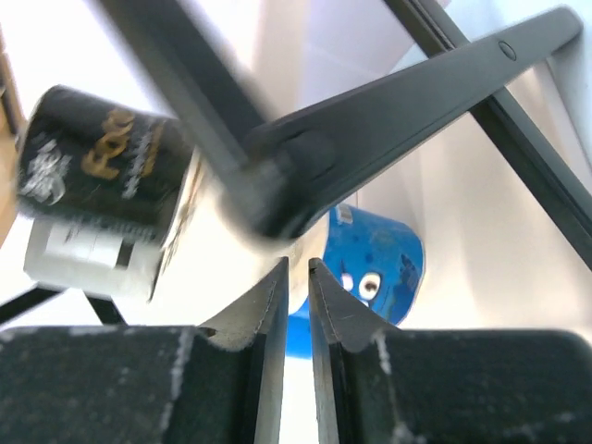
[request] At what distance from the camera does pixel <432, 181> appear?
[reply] Roughly 34.0 centimeters.
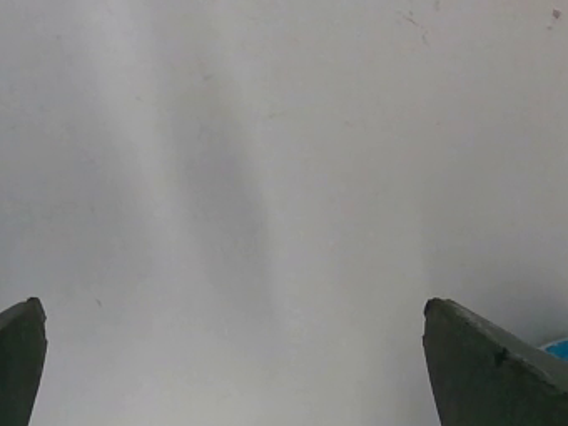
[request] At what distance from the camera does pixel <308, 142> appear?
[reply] Roughly 25.9 centimeters.
